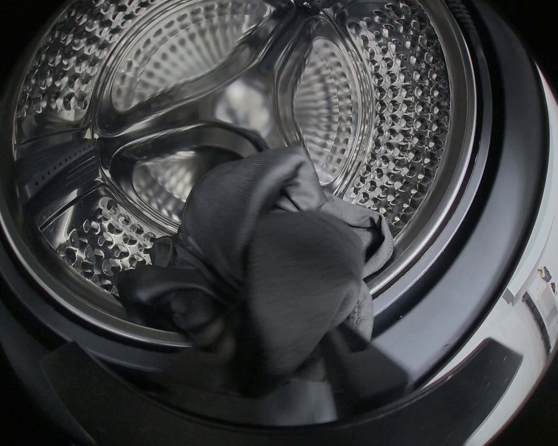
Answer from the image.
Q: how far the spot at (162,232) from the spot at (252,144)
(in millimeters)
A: 208 mm
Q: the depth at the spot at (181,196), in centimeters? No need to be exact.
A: 24 cm
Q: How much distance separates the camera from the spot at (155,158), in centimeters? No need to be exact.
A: 18 cm
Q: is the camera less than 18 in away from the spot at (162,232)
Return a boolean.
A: true
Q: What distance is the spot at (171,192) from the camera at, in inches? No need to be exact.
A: 9 in
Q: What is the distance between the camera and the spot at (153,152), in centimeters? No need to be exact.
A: 17 cm
